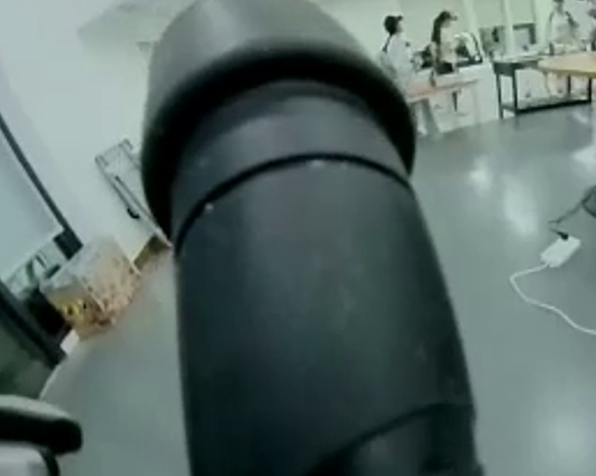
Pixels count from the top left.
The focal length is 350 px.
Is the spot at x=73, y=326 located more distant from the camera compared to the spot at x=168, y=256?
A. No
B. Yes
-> A.
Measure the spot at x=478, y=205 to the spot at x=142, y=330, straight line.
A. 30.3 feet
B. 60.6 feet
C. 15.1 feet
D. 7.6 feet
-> D.
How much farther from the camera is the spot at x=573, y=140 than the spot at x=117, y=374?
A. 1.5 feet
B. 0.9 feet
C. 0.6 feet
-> A.
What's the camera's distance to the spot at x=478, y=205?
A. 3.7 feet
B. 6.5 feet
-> B.
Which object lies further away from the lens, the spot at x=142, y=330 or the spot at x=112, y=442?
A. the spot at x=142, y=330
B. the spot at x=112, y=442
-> A.
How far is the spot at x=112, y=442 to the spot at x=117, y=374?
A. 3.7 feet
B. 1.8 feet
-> B.
